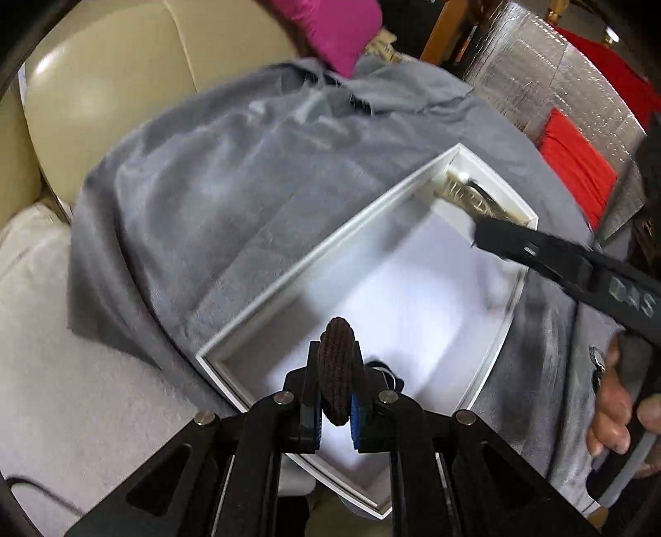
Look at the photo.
sensor-to-spot at 325,100 distance (centimeters):
29.9
distance between the spot at 290,267 and the spot at 139,443 (centimeters):
17.6
measured depth of the spot at 290,267 (centimeters):
18.8
